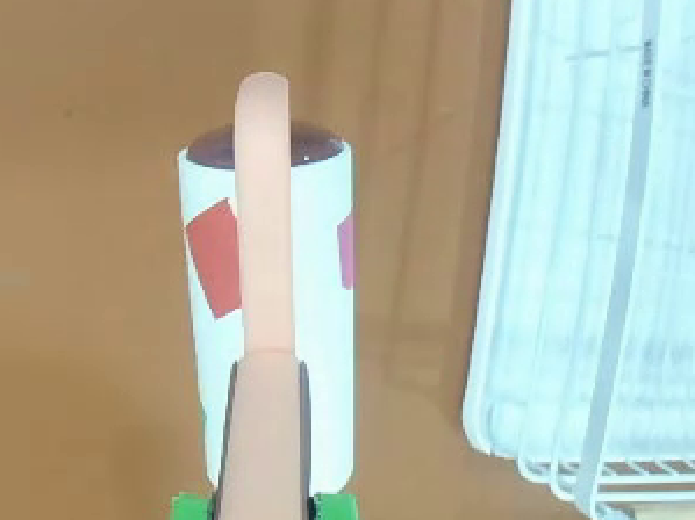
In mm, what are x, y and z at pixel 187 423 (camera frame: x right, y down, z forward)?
(-87, 89, 450)

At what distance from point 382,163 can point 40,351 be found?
21.0 centimetres

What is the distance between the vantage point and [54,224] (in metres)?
0.414

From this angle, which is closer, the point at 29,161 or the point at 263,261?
the point at 263,261

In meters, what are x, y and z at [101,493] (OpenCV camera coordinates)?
(-0.135, 0.129, 0.440)

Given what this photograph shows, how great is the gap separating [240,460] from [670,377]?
474mm

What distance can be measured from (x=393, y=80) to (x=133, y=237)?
165 mm

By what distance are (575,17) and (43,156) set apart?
1.039 feet

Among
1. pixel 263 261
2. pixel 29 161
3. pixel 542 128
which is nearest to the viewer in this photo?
pixel 263 261

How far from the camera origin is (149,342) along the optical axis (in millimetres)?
438

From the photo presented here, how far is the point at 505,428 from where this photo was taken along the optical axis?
0.507m

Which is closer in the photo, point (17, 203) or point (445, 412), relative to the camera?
point (17, 203)

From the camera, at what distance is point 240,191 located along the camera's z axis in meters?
0.163

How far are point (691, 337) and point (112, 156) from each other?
0.390 meters

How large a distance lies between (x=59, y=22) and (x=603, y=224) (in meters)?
0.337

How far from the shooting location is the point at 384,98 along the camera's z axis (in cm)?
45.9

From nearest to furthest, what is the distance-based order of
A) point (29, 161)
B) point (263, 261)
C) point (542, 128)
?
point (263, 261) → point (29, 161) → point (542, 128)

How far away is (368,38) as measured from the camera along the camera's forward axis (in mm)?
452

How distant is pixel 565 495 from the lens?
0.507 meters

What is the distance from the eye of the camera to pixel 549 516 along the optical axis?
20.95 inches

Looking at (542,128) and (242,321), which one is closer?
(242,321)

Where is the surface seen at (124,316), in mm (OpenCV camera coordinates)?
(-117, 29, 432)

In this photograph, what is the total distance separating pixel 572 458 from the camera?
525mm
